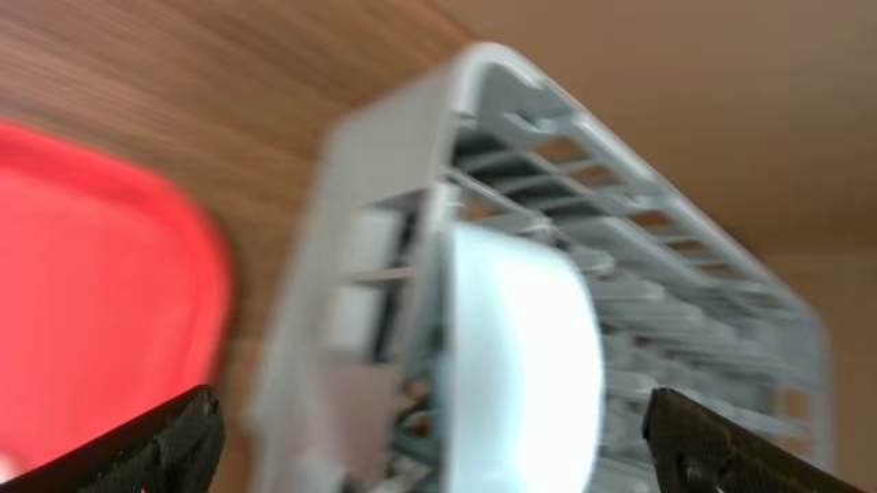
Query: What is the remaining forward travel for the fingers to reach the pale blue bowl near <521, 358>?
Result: That'd be 3.5 centimetres.
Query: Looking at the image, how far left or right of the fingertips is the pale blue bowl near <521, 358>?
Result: Approximately 2.6 centimetres right.
